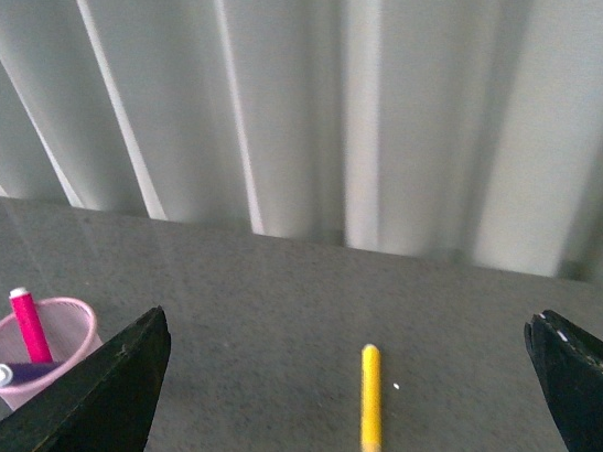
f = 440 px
* **camera depth of the spot at pixel (x=33, y=150):** 66.6 cm
* **camera depth of the spot at pixel (x=2, y=175):** 69.2 cm
* **camera depth of the spot at pixel (x=313, y=332):** 46.7 cm
* **camera depth of the spot at pixel (x=210, y=410):** 40.0 cm
* **camera depth of the spot at pixel (x=191, y=115):** 56.5 cm
* **camera depth of the spot at pixel (x=572, y=244):** 49.2 cm
* **the spot at pixel (x=601, y=117) distance from lens:** 38.3 cm
